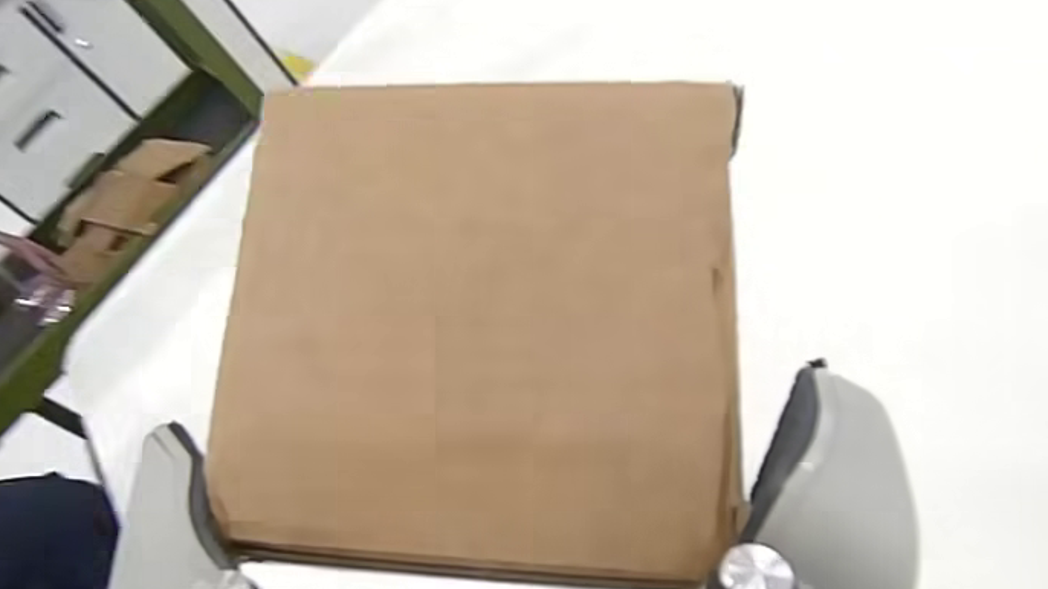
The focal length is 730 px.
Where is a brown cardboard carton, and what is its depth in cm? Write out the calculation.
Position in the image: (480, 304)
Opposite edges: (223, 337), (737, 337)
Span in pixels = 737 − 223 = 514 px
Real span ≈ 8.1 cm
Depth = focal length × real span / span in pixels = 730 × 8.1 / 514 = 11.5 cm
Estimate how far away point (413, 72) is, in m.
0.50
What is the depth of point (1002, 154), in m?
0.28
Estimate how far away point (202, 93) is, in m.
1.00
